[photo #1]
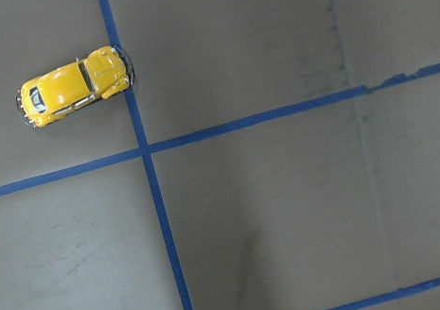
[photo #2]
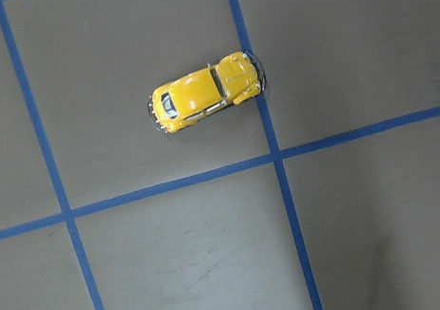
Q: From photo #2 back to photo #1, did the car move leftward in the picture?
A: Yes
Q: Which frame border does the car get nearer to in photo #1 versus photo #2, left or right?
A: Left
